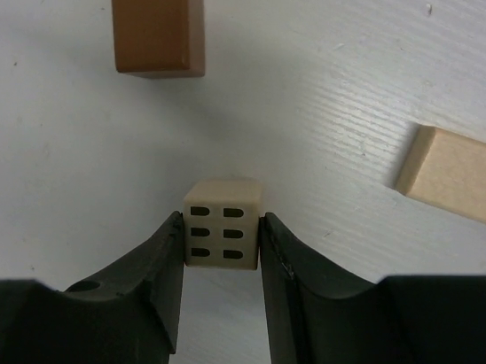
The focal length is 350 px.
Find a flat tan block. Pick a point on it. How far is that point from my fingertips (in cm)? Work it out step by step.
Where the fingertips would meet: pixel (222, 219), depth ≈ 14.9 cm
Flat tan block: pixel (458, 184), depth ≈ 13.2 cm
Forward = object depth - fingertip depth = 13.2 - 14.9 = -1.7 cm
Right of the fingertips ≈ 9.1 cm
Down from the fingertips ≈ -1.6 cm
Straight-line distance = √(forward² + right² + down²) = √((-1.7)² + 9.1² + (-1.6)²) = 9.4 cm
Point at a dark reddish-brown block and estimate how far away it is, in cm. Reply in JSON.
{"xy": [158, 12], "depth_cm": 12.6}
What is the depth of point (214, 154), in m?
0.161
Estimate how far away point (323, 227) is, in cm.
15.8
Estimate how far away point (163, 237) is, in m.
0.113
